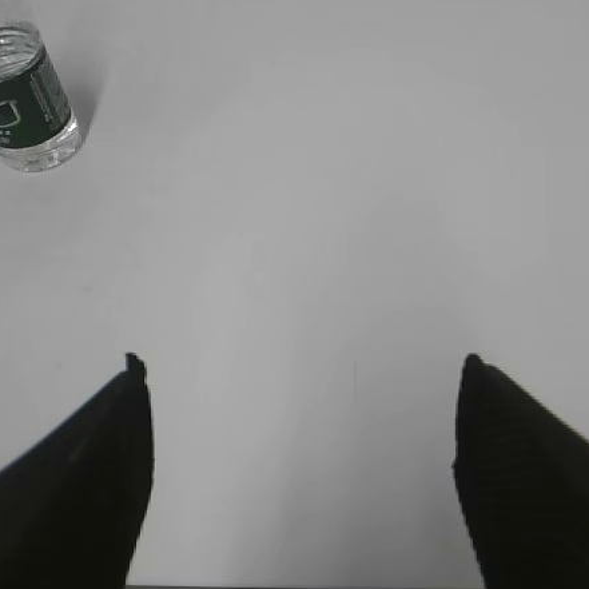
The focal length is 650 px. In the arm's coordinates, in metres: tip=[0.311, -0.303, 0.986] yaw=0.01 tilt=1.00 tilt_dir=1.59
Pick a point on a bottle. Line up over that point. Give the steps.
Bottle: pixel (15, 95)
Going straight down, the gripper lands at: (305, 582)
Gap right in the picture ≈ -0.173 m
Gap up in the picture ≈ 0.270 m
Picture right, in the arm's axes = (cos(yaw), sin(yaw)) = (cos(0.01), sin(0.01)) = (1.000, 0.010)
Picture up, in the arm's axes = (-sin(yaw), cos(yaw)) = (-0.010, 1.000)
Move = gap right × picture right + gap up × picture up = -0.173 × (1.000, 0.010) + 0.270 × (-0.010, 1.000) = (-0.176, 0.268) m
Goal = tip + move = (0.311, -0.303) + (-0.176, 0.268) = (0.135, -0.035) m
Length of the move = √((-0.176)² + 0.268²) = 0.321 m
Lined up to begin with (within 0.02 m)? 0.321 ≥ 0.02, so no
